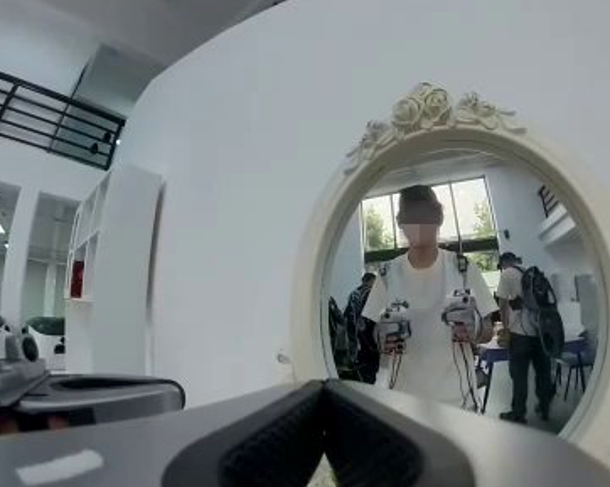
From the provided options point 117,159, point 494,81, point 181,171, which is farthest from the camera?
point 117,159

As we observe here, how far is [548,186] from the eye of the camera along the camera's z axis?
28.1 centimetres

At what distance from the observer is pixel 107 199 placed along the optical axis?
1002 mm

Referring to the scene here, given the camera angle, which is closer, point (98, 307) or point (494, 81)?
point (494, 81)

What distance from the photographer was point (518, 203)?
0.316 metres

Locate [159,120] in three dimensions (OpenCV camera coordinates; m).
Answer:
(-1.036, -0.870, 1.594)

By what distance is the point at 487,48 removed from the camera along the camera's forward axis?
35.4 centimetres

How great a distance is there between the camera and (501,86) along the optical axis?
0.327m

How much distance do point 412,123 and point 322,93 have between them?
0.282 metres

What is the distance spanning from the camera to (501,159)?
33.2cm

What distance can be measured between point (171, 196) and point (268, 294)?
0.872m

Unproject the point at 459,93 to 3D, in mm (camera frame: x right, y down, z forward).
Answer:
(244, -247, 337)

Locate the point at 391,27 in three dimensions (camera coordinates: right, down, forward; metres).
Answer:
(0.203, -0.536, 0.500)

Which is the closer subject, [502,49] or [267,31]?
[502,49]

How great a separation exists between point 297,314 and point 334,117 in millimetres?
417

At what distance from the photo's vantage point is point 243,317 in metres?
0.572

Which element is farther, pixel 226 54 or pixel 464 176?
pixel 226 54

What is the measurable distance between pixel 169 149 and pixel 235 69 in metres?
0.578

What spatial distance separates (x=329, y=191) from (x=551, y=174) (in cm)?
36.1

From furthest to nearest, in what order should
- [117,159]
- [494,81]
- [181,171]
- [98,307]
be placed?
[117,159] → [181,171] → [98,307] → [494,81]

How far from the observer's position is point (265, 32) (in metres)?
0.919

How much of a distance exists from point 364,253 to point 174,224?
2.956 feet

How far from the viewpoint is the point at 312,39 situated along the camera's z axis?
0.666 m
